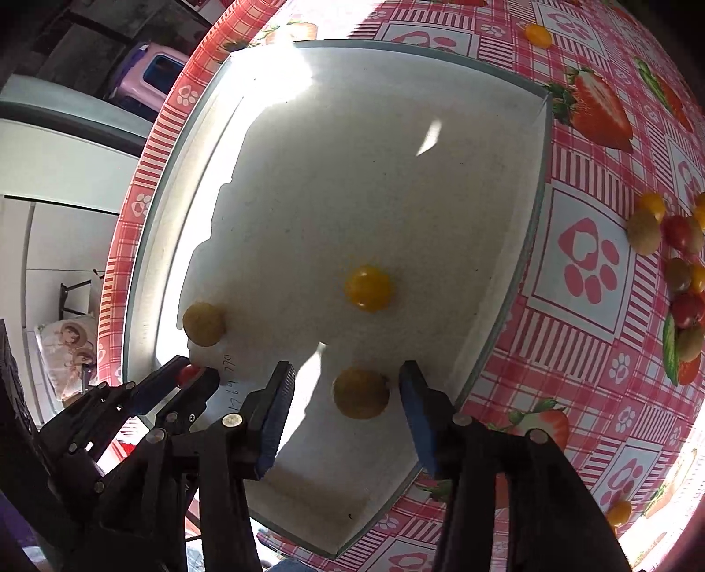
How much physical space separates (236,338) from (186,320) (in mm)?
34

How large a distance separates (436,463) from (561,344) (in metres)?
0.096

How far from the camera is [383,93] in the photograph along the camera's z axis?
12.6 cm

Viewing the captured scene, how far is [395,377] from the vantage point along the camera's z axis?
0.427 feet

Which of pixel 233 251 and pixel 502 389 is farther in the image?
pixel 233 251

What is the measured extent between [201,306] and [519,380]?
0.181 m

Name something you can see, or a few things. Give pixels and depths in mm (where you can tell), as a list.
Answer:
- tray [308,175]: 141 mm
- red tomato [189,373]

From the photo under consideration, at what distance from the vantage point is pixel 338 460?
0.463ft

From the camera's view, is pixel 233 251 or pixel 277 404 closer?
pixel 277 404

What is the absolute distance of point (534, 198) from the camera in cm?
8.6

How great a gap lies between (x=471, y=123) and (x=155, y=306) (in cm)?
24.6

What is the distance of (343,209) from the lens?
0.444 ft

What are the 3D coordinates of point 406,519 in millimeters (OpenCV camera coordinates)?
(39, 144, 132)

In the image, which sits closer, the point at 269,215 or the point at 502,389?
the point at 502,389

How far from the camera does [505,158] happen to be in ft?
0.358

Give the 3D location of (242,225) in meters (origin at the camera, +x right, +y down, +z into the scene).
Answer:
(-0.064, -0.046, 0.154)

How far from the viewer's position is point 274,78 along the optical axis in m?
0.146

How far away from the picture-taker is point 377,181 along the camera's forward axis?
13.0cm
